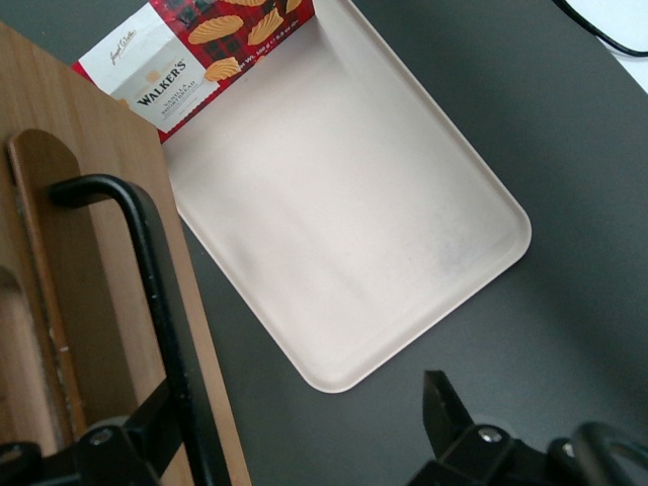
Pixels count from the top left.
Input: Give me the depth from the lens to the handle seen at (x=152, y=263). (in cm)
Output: 12.5
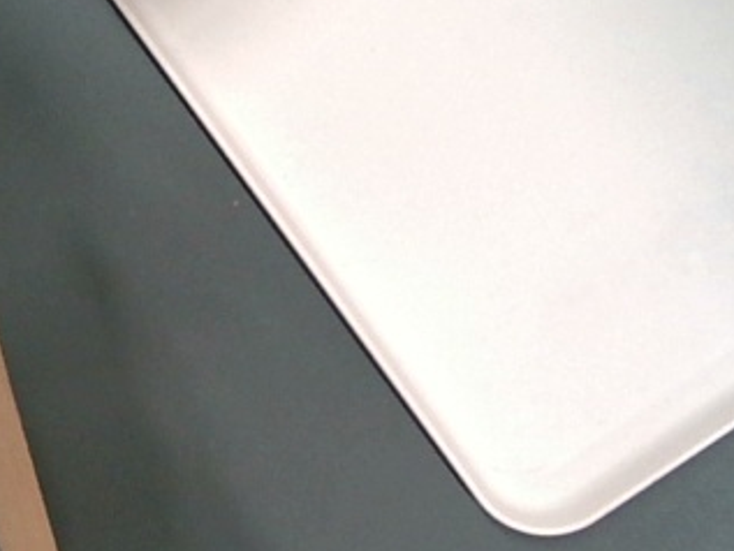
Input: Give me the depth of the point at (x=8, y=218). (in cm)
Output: 39.3
